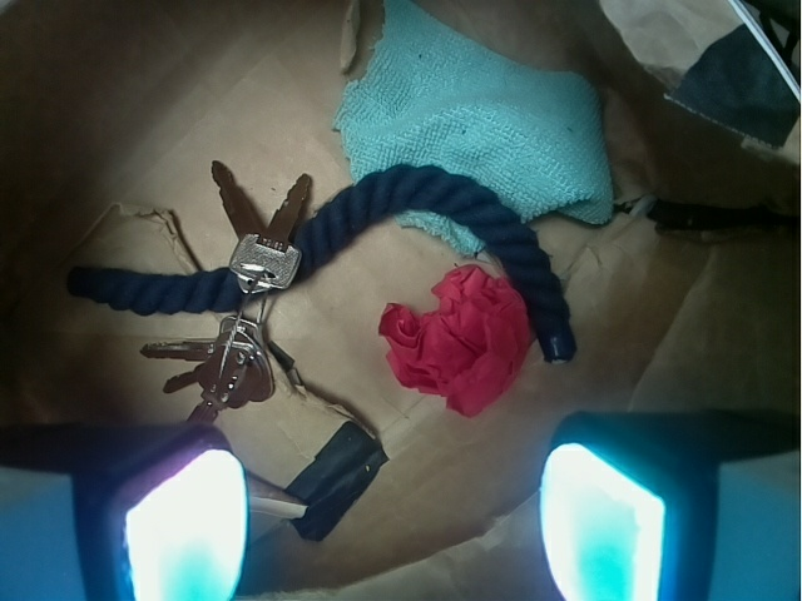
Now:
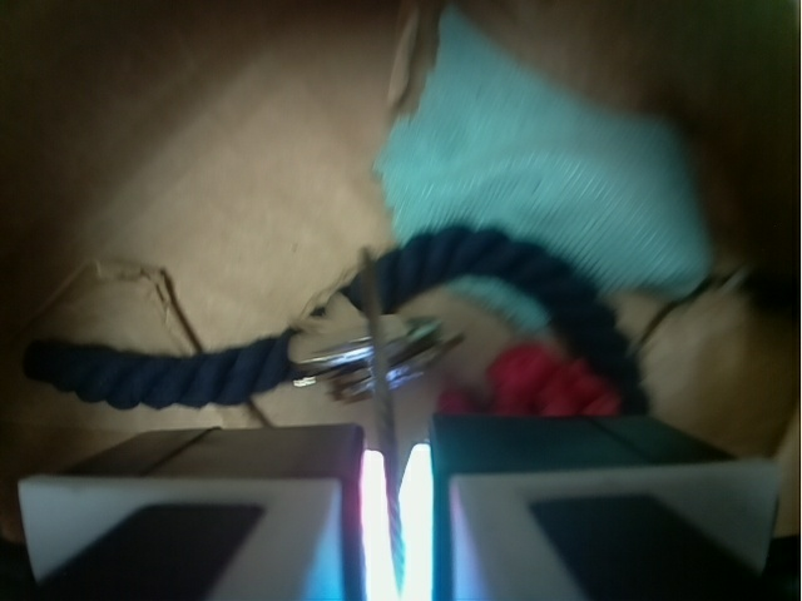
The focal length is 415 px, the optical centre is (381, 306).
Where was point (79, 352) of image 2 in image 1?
[109, 273]
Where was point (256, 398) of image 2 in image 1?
[242, 307]
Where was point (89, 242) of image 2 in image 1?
[115, 190]
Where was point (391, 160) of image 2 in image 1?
[348, 116]
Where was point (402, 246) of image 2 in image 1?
[354, 185]
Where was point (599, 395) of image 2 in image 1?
[510, 301]
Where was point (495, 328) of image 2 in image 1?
[440, 255]
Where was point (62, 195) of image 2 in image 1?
[92, 154]
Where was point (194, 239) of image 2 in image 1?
[195, 186]
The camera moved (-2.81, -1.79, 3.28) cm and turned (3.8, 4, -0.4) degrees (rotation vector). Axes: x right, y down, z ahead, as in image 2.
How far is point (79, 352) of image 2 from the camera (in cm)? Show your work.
Same point in image 1: (109, 273)
Lens distortion: too large to triangulate
Estimated depth: about 12.3 cm
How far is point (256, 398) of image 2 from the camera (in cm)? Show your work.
Same point in image 1: (242, 307)
Lens distortion: small
Without the rotation = (242, 307) rotated by (-3.8, -4, 0.4) degrees = (208, 334)
Parallax in y = 334 - 398 = -64 px
Pixels from centre = 334 - 306 = 28 px
Depth = (focal length * move down - pixels from centre * move ahead) / parallax = (415 * (-1.79) - 28 * 3.28) / (-64) = (-742.85 - 91.84) / (-64) = -834.69 / (-64) = 13.0 cm
